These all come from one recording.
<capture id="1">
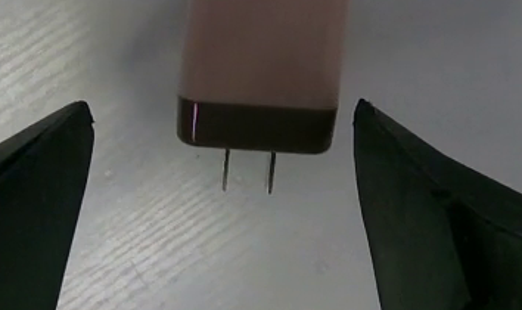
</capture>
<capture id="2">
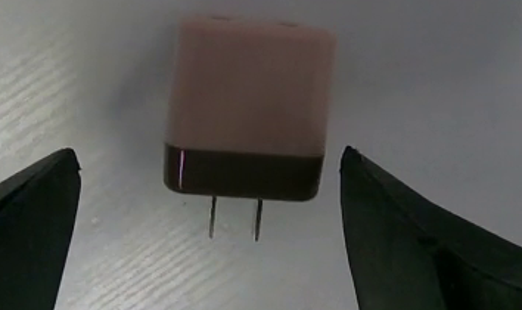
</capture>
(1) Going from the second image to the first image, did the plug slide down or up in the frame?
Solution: Up
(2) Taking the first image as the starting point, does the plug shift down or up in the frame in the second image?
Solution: Down
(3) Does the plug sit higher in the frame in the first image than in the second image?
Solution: Yes
